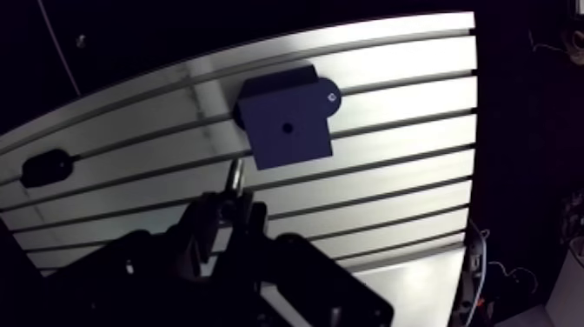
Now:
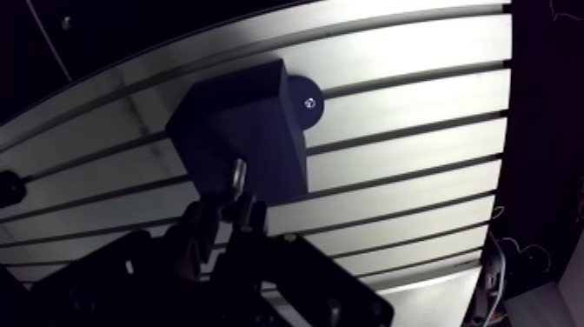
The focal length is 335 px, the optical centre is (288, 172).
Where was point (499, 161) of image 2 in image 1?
[472, 150]
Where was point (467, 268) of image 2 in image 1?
[452, 249]
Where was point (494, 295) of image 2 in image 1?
[479, 276]
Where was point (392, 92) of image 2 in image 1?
[389, 92]
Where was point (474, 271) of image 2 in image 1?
[459, 251]
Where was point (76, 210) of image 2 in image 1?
[119, 188]
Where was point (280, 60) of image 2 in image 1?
[312, 66]
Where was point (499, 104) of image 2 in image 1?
[469, 103]
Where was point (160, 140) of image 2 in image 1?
[213, 124]
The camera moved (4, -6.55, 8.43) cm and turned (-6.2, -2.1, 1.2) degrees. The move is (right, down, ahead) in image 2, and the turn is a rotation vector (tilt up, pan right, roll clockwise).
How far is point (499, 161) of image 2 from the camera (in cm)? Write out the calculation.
Match in image 1: (472, 150)
Lens distortion: too large to triangulate
Depth ≈ 29.4 cm
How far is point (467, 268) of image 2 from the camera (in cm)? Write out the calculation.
Match in image 1: (452, 249)
Lens distortion: too large to triangulate
Depth ≈ 39.3 cm
